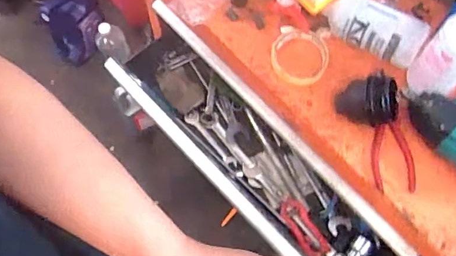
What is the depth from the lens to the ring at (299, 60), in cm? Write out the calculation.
Edges: (299, 30), (299, 86)
True size across the line of sight ~ 8.6 cm
Apparent size = 86 - 30 = 56 px
Focal length ~ 450 px
Depth = focal length * true size / apparent size = 450 * 8.6 / 56 = 69.1 cm
